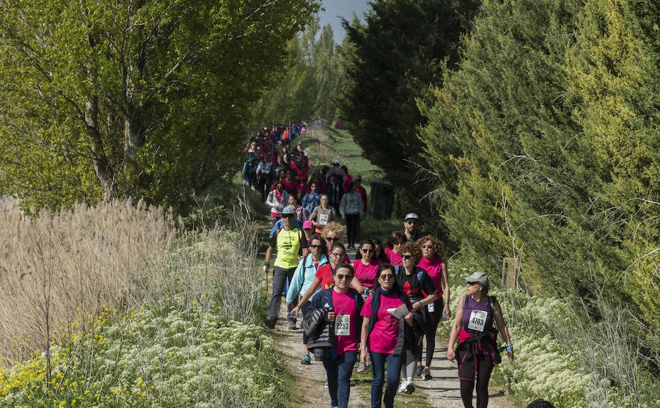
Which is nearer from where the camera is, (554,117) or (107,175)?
(554,117)

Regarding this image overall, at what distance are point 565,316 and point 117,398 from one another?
983 centimetres

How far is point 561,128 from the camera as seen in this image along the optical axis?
23.7 metres

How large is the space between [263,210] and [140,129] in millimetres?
19952

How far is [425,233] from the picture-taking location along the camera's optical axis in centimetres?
4284

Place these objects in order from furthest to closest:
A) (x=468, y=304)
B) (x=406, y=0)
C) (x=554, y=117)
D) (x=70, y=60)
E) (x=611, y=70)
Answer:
(x=406, y=0)
(x=70, y=60)
(x=554, y=117)
(x=611, y=70)
(x=468, y=304)

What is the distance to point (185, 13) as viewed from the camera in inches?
1249

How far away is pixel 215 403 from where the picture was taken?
13.7 metres

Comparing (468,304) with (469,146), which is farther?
(469,146)

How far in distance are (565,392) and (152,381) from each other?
4.88m

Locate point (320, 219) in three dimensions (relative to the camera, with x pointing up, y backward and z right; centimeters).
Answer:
(-29, -2931, -17)

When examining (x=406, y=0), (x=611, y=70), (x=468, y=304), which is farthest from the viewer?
(x=406, y=0)

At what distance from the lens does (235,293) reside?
21.0 meters

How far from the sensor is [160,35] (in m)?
33.3

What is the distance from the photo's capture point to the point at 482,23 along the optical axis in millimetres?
30812

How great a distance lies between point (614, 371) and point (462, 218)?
14719 millimetres

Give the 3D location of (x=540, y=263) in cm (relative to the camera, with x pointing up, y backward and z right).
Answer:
(-89, -2362, 317)

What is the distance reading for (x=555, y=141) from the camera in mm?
22891

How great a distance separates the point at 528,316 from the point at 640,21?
225 inches

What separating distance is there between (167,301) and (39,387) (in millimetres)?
6440

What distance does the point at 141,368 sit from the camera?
47.5ft

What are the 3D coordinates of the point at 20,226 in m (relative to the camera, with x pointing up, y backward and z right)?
(-0.35, -24.75, -4.87)

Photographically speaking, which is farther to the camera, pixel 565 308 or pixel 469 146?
pixel 469 146
